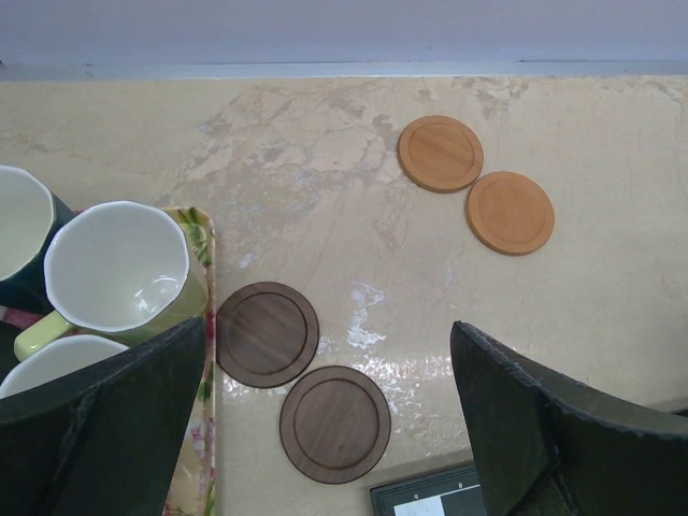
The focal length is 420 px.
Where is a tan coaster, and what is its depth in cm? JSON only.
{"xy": [510, 212], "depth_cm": 41.6}
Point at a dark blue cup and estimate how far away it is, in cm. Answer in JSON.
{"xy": [32, 214], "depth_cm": 26.4}
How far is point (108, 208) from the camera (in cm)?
25.7
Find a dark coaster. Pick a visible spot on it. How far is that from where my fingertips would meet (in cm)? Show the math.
Where the fingertips would meet: at (327, 330), depth ≈ 14.8 cm
Dark coaster: at (269, 328), depth ≈ 35.7 cm
Ahead = object depth − fingertip depth = 35.7 − 14.8 = 20.9 cm
Right of the fingertips ≈ -6.1 cm
Down from the fingertips ≈ 3.3 cm
Distance = √(ahead² + right² + down²) = √(20.9² + (-6.1)² + 3.3²) = 22.0 cm
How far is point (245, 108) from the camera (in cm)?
43.3
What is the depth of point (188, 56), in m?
0.451
